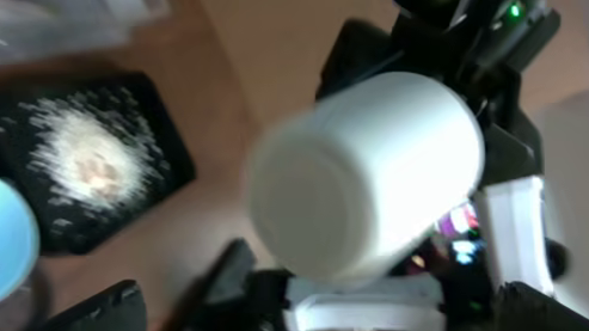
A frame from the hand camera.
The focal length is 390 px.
Work out how far the surface at 30,167 is from the surface at 215,212. (in cm) Digits only. 33.0
Work out how far the surface at 312,158 is from the surface at 404,316. (in cm) Digits only. 40.7
Work out how far the surface at 77,274 is from the surface at 44,307. (in cm) Digits only. 4.9
farther from camera: the surface at 312,158 or the surface at 562,207? surface at 562,207
Say which is nearer to the lens: the surface at 44,307 or the surface at 215,212. surface at 44,307
How far off is the surface at 77,274 from whoever took this picture? (in cm) Digits only. 44.5
What's the depth of the surface at 404,316 in this frame? (in cm) Digits only. 46.1
